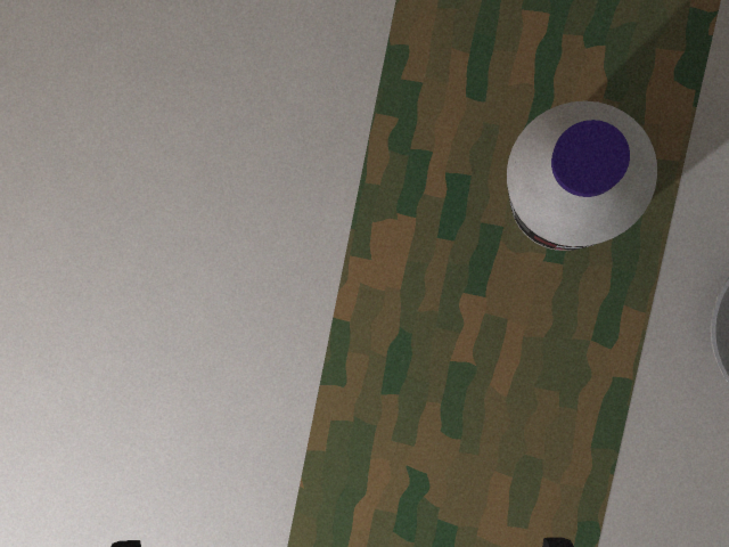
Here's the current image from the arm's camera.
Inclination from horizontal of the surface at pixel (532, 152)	57 degrees
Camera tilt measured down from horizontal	77 degrees
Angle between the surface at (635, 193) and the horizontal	57 degrees
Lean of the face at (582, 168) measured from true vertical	90 degrees
